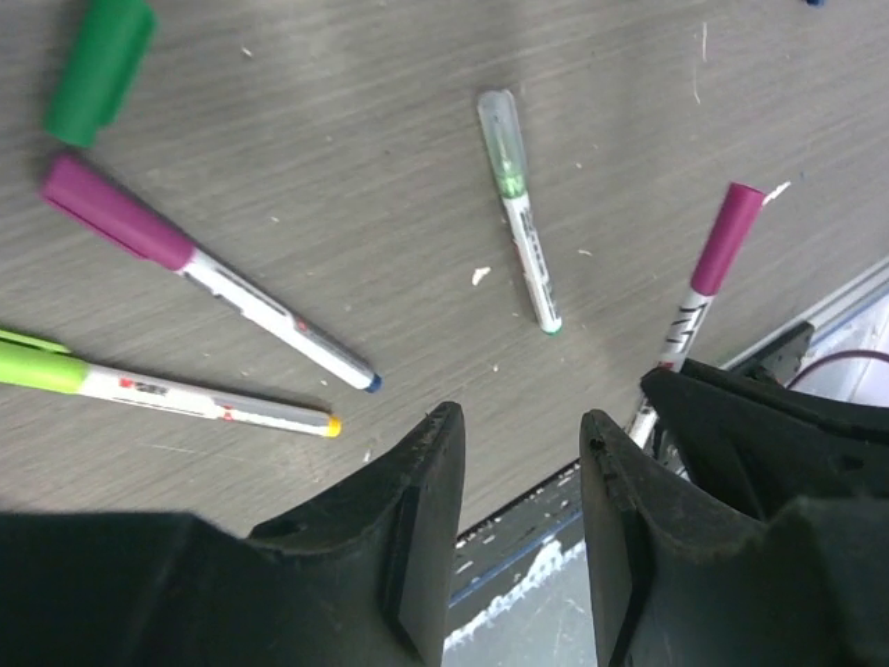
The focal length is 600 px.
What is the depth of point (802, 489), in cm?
20.3
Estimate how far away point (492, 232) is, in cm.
26.7
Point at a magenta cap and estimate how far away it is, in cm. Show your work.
Location: (81, 193)
Endpoints: (104, 237), (130, 196)
Apparent size = √((130 − 104)² + (237 − 196)²) = 49 px
Physical size ≈ 1.4 cm
Depth = focal length × physical size / apparent size = 600 × 1.4 / 49 = 17.1 cm
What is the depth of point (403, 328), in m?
0.266
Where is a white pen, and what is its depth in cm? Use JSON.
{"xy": [497, 104], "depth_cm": 22.6}
